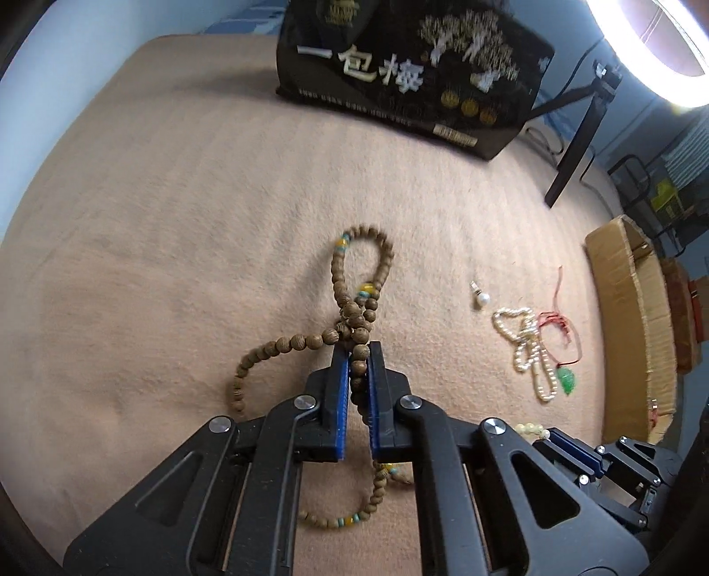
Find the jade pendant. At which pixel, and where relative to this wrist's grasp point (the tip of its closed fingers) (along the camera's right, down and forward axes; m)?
(567, 379), offset (0.183, 0.051, 0.040)

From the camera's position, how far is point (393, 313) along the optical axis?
0.158 meters

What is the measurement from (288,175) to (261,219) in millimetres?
41

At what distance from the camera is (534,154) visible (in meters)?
0.298

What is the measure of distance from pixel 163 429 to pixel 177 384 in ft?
0.095

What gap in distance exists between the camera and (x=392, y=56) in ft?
0.564

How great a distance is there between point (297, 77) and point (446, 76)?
13.2 centimetres

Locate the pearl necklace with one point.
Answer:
[532,350]

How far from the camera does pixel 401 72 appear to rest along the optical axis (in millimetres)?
183

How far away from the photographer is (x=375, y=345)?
0.117 metres

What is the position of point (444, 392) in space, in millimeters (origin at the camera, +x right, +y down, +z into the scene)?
(53, 67, 146)

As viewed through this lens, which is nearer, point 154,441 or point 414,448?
point 414,448

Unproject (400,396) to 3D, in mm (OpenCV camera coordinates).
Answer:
(15, 39, 84)

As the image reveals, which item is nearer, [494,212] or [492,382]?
[492,382]

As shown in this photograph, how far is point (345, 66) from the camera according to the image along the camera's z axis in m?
0.180

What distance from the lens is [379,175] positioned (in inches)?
7.73

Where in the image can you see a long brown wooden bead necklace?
(339,284)

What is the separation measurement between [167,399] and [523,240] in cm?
29.1

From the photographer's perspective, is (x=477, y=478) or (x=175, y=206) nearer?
(x=477, y=478)

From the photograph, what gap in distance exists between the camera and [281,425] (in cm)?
6.8
